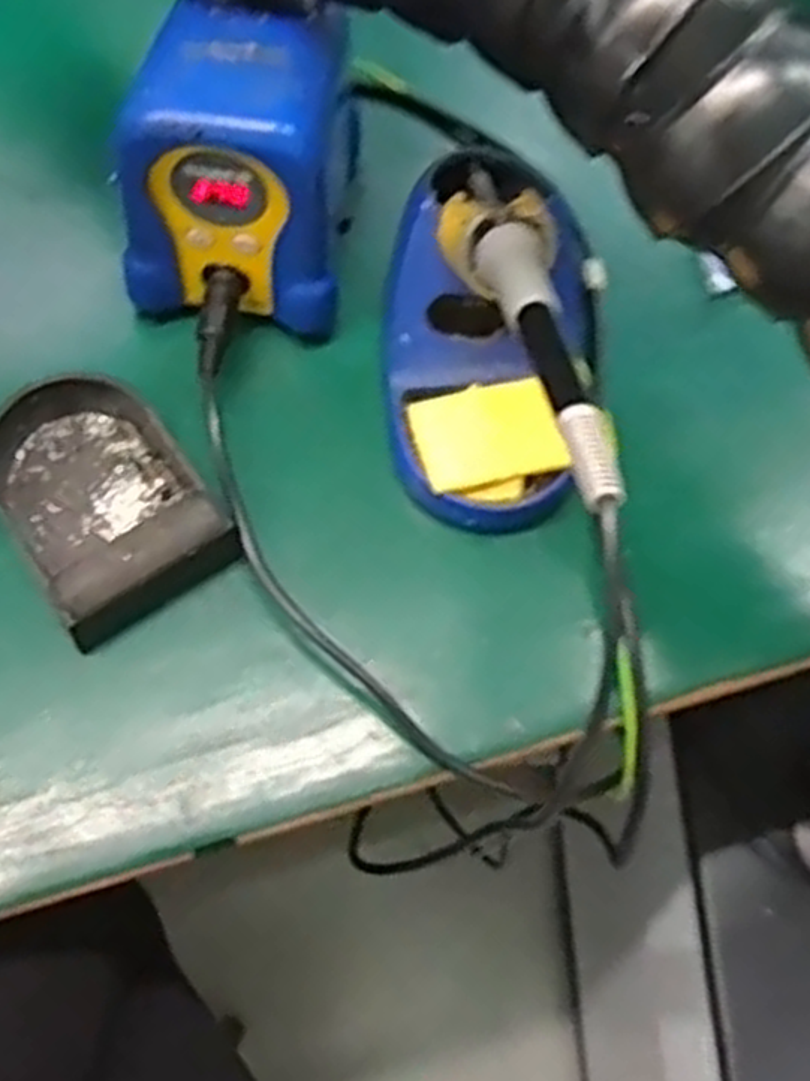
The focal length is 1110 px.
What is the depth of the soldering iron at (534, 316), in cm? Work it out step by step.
Edge pixels: (498, 224), (599, 511)
Physical size across the view ≈ 9.8 cm
Size in the image = sqrt((599 - 498)^2 + (511 - 224)^2) = 304 px
Distance from the camera = focal length * physical size / size in the image = 1110 * 9.8 / 304 = 35.8 cm
